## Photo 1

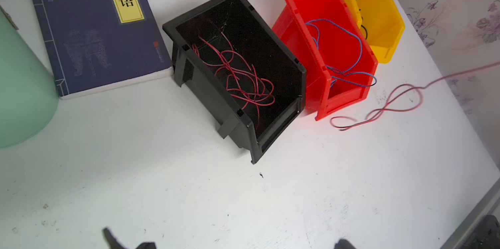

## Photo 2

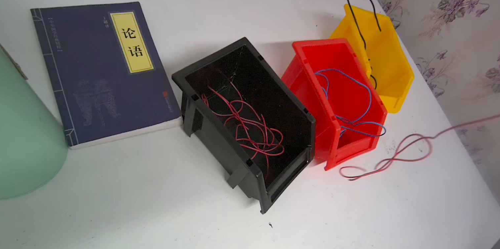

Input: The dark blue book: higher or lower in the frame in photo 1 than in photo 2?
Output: higher
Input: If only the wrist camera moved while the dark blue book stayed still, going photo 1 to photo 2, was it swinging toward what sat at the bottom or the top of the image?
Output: the top
